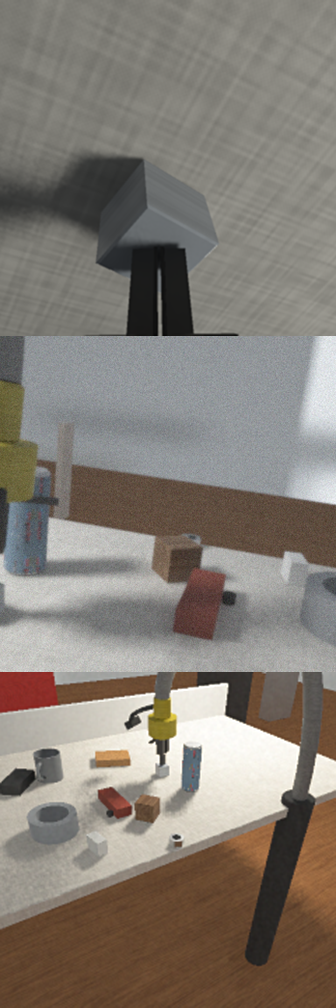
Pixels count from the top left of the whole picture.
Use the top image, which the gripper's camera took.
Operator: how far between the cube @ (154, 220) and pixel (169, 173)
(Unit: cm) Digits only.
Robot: 3.4
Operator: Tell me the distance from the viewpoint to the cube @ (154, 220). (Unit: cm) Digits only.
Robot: 12.6
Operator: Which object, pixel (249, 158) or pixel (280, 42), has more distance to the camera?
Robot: pixel (249, 158)
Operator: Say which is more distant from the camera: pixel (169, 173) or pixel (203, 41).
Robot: pixel (169, 173)
